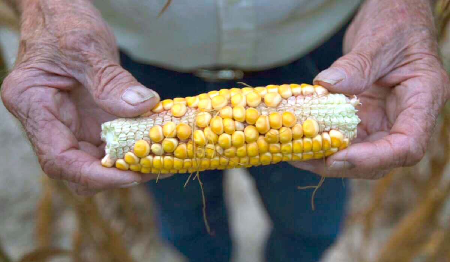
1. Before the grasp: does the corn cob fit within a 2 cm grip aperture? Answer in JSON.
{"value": false}
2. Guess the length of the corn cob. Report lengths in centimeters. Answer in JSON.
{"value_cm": 15.7}
